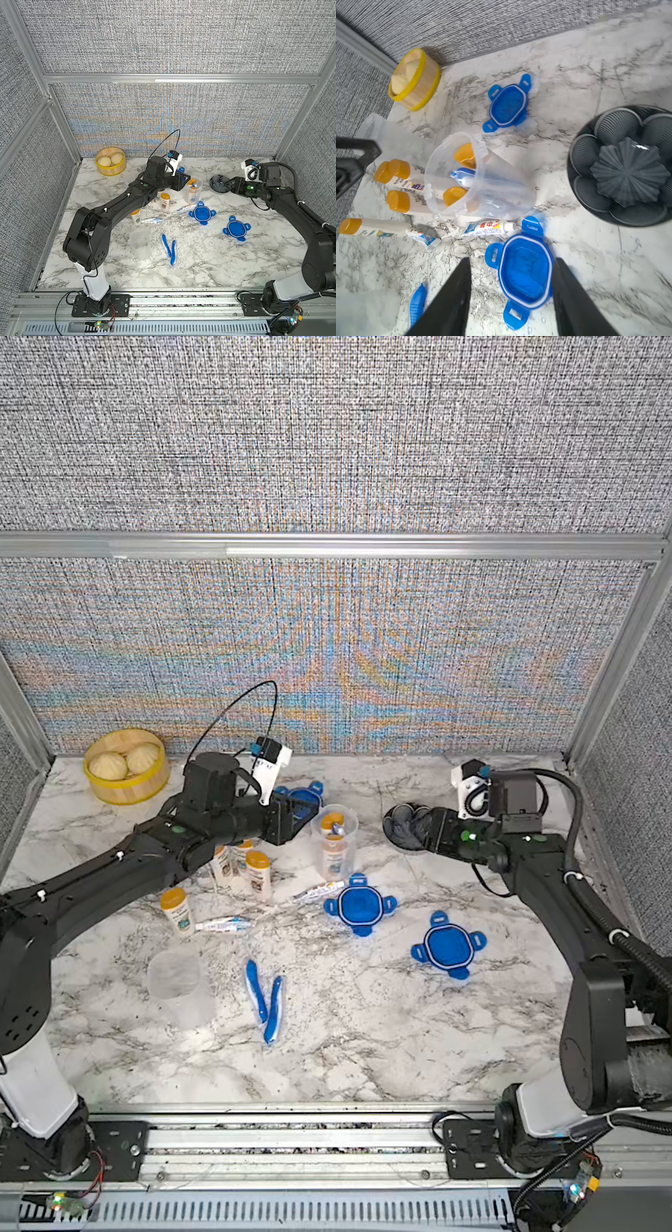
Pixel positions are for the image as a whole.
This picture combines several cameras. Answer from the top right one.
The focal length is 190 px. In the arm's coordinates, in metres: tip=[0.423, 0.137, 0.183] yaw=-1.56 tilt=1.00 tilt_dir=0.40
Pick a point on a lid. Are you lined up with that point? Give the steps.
Lid: pixel (525, 273)
Going straight down, the gripper lands at: (583, 262)
Error right in the image ≈ -0.081 m
Error up in the image ≈ -0.014 m
Image right, in the arm's axes = (cos(yaw), sin(yaw)) = (cos(-1.56), sin(-1.56)) = (0.011, -1.000)
Image up, in the arm's axes = (-sin(yaw), cos(yaw)) = (1.000, 0.011)
Move = error right × image right + error up × image up = -0.081 × (0.011, -1.000) + (-0.014) × (1.000, 0.011) = (-0.015, 0.081) m
Goal = tip + move = (0.423, 0.137) + (-0.015, 0.081) = (0.408, 0.218) m
Length of the move = √((-0.015)² + 0.081²) = 0.082 m
Lined up (within 0.02 m)? 0.082 ≥ 0.02, so no
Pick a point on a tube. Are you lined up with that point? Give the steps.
Tube: pixel (487, 227)
Going straight down, the gripper lands at: (583, 262)
Error right in the image ≈ -0.138 m
Error up in the image ≈ 0.042 m
Image right, in the arm's axes = (cos(yaw), sin(yaw)) = (cos(-1.56), sin(-1.56)) = (0.011, -1.000)
Image up, in the arm's axes = (-sin(yaw), cos(yaw)) = (1.000, 0.011)
Move = error right × image right + error up × image up = -0.138 × (0.011, -1.000) + 0.042 × (1.000, 0.011) = (0.040, 0.138) m
Goal = tip + move = (0.423, 0.137) + (0.040, 0.138) = (0.463, 0.275) m
Length of the move = √(0.040² + 0.138²) = 0.144 m
Lined up (within 0.02 m)? 0.144 ≥ 0.02, so no
